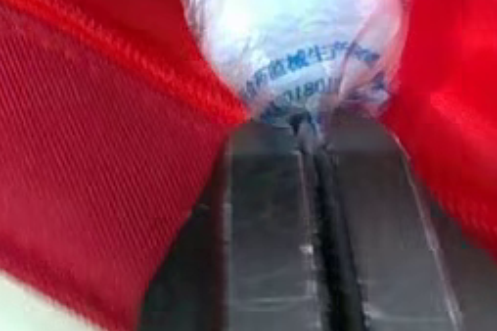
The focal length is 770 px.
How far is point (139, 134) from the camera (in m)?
0.108
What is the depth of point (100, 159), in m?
0.107
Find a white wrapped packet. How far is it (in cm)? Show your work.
Pixel: (298, 34)
Endpoints: (200, 46), (403, 15)
Size in pixels = √((403 - 200)² + (46 - 15)²) = 205 px
Actual size ≈ 2.5 cm
Depth = focal length · actual size / size in pixels = 770 · 2.5 / 205 = 9.4 cm
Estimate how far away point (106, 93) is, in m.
0.110
